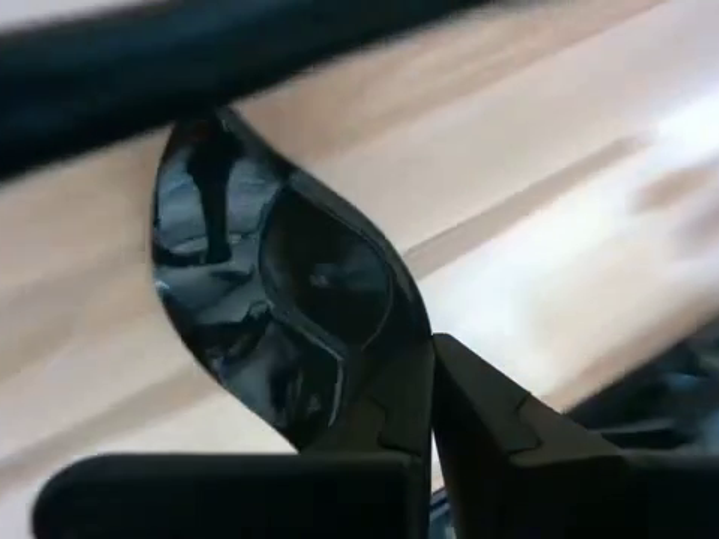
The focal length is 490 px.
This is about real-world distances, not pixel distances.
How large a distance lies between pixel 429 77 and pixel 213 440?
0.148 metres

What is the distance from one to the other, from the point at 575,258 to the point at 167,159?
0.161 m

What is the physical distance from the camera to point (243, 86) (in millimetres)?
130

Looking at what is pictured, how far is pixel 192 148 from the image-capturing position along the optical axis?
0.411ft

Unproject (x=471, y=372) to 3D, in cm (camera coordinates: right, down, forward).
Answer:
(1.9, 1.8, 8.3)

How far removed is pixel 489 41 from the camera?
14.6 centimetres

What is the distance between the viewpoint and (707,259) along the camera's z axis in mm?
233

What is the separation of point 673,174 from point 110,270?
215mm

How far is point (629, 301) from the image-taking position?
22.7 centimetres

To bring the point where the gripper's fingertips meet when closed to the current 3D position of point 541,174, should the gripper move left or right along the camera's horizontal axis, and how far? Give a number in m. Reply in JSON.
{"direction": "right", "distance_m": 0.051}

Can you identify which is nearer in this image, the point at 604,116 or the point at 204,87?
the point at 204,87

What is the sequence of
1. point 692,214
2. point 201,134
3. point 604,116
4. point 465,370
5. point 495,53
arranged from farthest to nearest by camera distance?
1. point 692,214
2. point 604,116
3. point 495,53
4. point 201,134
5. point 465,370

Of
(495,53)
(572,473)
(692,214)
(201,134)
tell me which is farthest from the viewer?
(692,214)

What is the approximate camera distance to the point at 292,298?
0.129 m

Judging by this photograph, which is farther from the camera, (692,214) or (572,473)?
(692,214)

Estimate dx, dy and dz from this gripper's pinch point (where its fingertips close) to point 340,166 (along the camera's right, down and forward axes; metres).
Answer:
(-0.022, -0.052, 0.041)

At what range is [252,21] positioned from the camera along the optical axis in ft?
0.406

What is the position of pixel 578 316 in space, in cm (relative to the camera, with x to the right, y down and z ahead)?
(10.2, 2.2, 22.0)

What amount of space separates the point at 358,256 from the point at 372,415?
60 millimetres

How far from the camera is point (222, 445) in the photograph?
185 millimetres

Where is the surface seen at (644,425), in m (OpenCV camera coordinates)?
(0.154, 0.084, 0.250)

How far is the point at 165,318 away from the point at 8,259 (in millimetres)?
43

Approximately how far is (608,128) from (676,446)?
17.9cm

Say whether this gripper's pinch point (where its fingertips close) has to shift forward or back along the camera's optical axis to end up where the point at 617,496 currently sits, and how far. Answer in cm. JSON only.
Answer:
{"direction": "back", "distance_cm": 7.4}

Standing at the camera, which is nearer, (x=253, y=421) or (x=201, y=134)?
(x=201, y=134)

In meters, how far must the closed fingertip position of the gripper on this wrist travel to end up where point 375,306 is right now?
0.022

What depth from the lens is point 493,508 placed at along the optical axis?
0.062 metres
